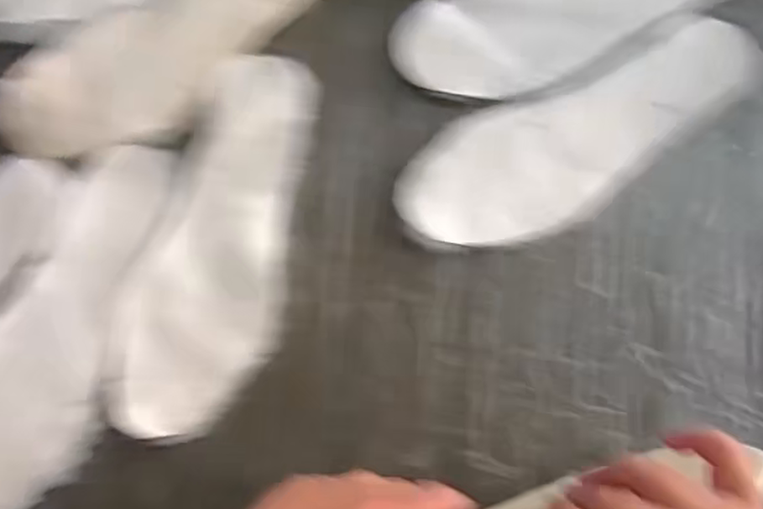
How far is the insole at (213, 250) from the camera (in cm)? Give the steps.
Endpoints: (285, 58), (157, 441)
True size ~ 27.1 cm
Apparent size = sqrt((285 - 157)**2 + (441 - 58)**2) = 404 px
Focal length ~ 660 px
Depth = focal length * true size / apparent size = 660 * 27.1 / 404 = 44.3 cm
